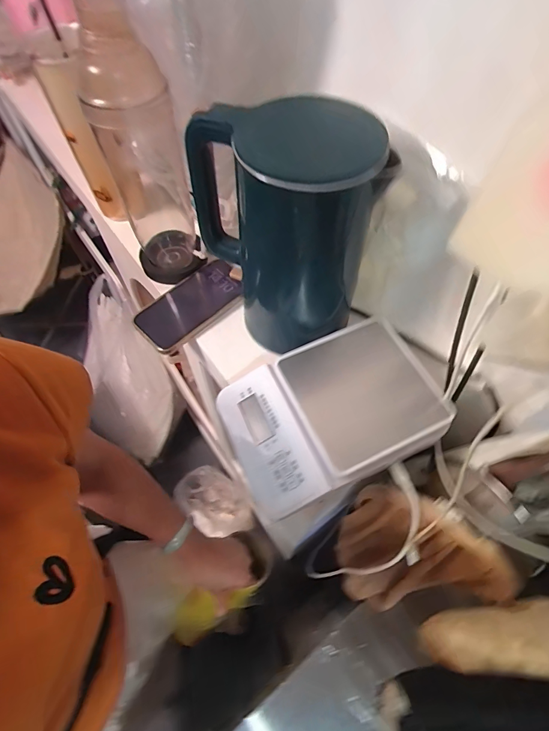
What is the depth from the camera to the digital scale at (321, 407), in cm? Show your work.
Edge pixels: (237, 460), (425, 369)
Real size across the view ≈ 23.2 cm
Size in the image = √((425 − 237)² + (460 − 369)²) = 209 px
Focal length ≈ 380 px
Depth = focal length × real size / size in the image = 380 × 23.2 / 209 = 42.2 cm
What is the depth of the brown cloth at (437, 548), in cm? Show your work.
Edge pixels: (338, 563), (512, 564)
Real size across the view ≈ 21.9 cm
Size in the image = √((512 − 338)² + (564 − 563)²) = 174 px
Depth = focal length × real size / size in the image = 380 × 21.9 / 174 = 47.8 cm
